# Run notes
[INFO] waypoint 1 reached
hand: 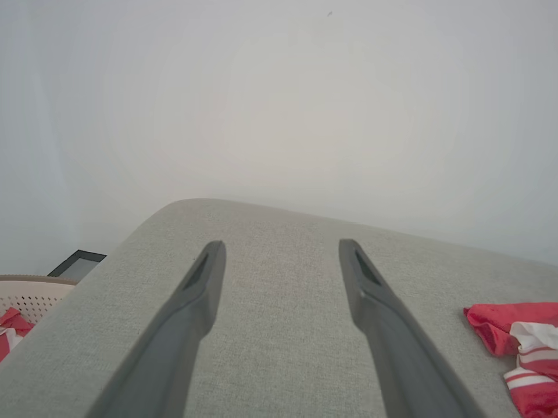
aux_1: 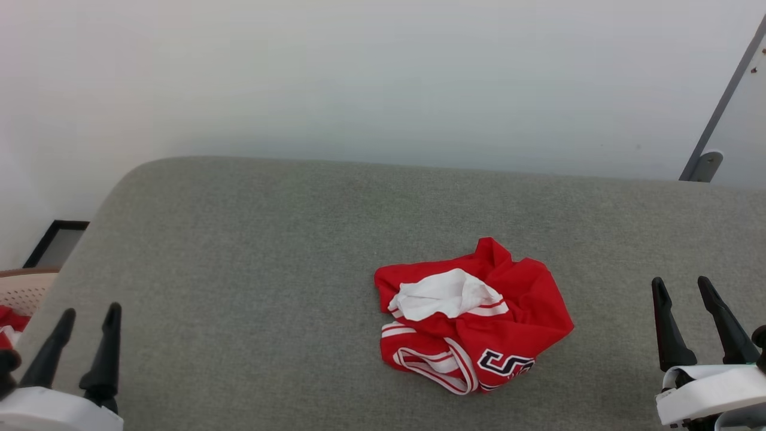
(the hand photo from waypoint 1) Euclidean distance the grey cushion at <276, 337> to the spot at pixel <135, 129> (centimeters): 53.9
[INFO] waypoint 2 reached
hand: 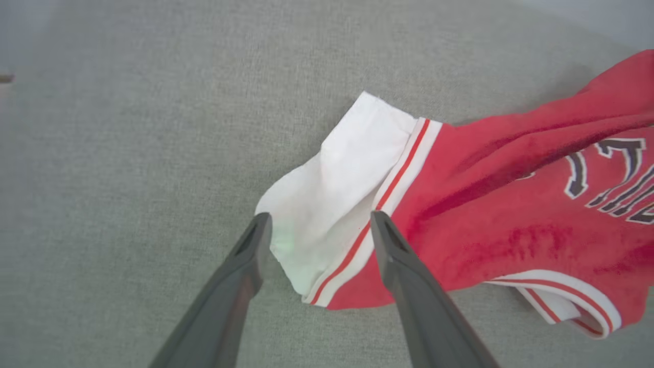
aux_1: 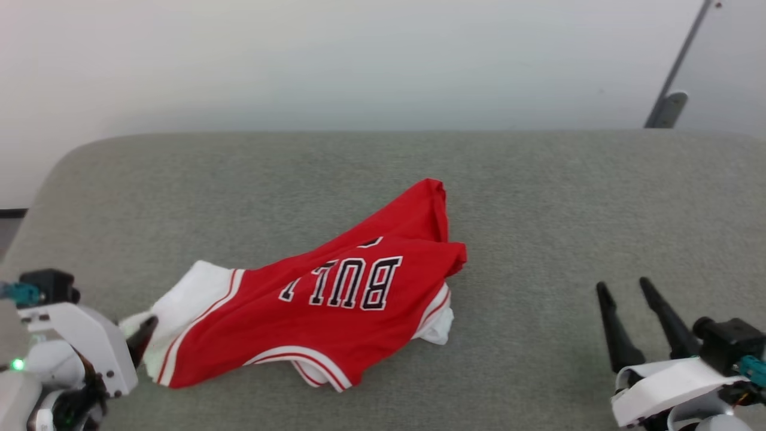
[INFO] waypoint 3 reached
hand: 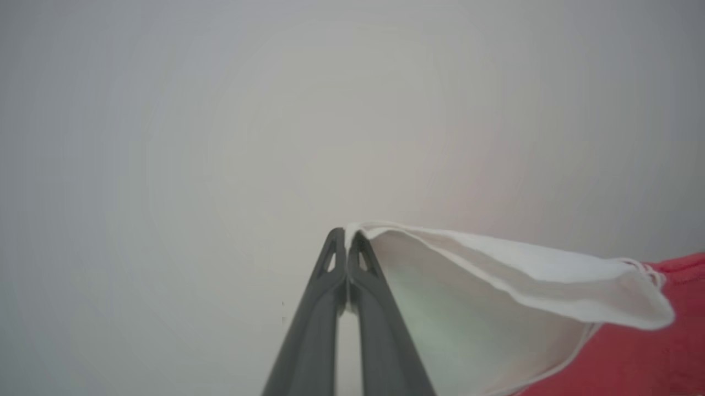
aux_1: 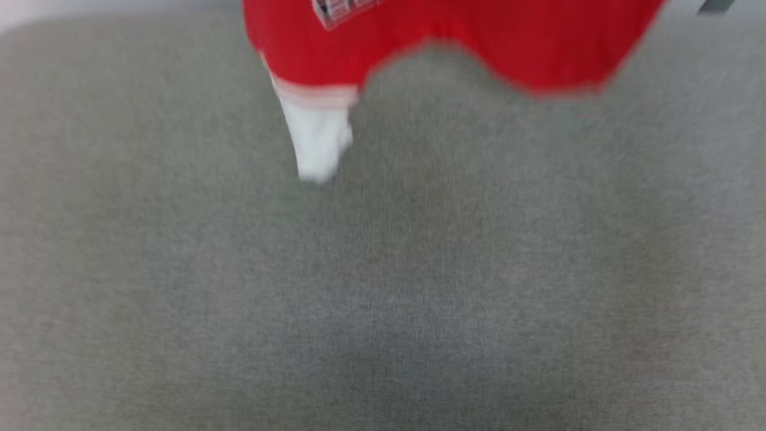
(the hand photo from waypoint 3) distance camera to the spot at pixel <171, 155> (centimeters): 32.2
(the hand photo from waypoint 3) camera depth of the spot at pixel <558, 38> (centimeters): 36.8
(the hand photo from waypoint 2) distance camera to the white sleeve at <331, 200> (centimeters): 15.8
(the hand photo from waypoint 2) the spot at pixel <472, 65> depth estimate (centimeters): 23.0
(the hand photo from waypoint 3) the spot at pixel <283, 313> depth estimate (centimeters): 34.9
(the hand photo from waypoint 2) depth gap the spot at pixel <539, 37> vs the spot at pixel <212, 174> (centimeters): 8.4
